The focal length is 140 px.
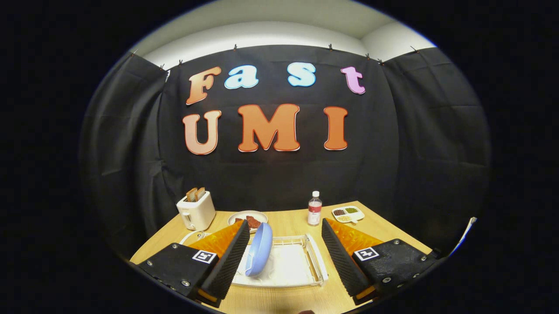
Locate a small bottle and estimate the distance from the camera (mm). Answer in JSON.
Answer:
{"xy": [314, 208], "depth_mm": 544}

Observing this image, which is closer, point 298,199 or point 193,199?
point 193,199

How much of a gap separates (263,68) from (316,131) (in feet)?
1.858

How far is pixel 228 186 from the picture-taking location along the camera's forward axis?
2.604ft

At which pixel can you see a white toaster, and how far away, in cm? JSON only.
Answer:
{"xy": [196, 210], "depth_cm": 46.5}

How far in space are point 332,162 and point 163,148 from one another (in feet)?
3.521

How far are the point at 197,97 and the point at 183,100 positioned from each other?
0.126 metres

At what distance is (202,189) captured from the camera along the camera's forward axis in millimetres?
596

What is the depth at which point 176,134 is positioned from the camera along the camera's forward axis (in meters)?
0.740

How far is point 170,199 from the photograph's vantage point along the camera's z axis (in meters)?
0.703

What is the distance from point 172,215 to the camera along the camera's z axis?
0.683 meters

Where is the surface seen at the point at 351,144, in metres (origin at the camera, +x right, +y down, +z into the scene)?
(0.409, -0.129, 0.786)

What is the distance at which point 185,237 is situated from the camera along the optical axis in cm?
40.8

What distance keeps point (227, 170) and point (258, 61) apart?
82.8 centimetres

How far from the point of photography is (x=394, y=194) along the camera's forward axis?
0.813 m

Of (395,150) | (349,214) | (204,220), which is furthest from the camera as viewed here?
(395,150)

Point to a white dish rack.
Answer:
(316, 261)

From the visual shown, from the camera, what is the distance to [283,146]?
77.1cm

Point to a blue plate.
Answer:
[259,255]

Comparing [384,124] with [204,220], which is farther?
[384,124]

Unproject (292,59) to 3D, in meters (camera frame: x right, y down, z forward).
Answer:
(0.060, -0.775, 0.693)
